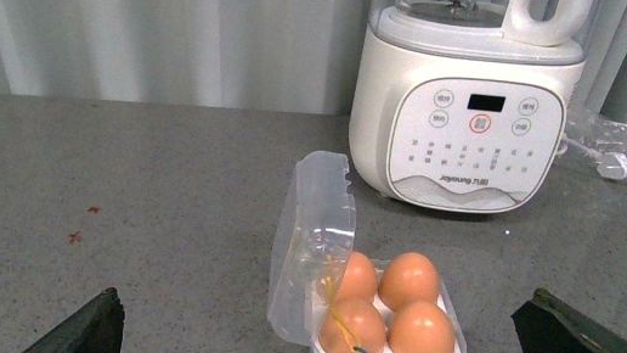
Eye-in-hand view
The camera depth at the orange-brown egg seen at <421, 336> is 29 cm.
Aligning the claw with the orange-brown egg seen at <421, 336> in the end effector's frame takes 8 cm to the right and 14 cm down.
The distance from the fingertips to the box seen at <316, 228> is 14 cm.
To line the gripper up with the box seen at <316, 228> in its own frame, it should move 1 cm to the right and 6 cm down.
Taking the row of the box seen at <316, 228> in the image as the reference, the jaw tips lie below it.
